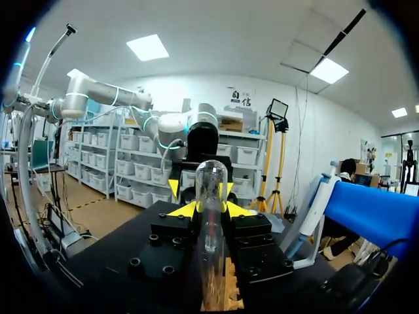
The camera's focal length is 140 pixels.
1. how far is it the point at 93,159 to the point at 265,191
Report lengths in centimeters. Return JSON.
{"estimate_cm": 335.1}
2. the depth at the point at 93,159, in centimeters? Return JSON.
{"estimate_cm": 201.0}
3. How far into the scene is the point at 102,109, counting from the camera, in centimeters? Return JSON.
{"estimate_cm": 250.4}
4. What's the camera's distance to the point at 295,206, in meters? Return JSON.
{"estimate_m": 2.154}
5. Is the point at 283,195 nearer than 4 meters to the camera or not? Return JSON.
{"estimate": true}
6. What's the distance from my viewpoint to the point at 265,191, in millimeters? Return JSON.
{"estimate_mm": 2199}
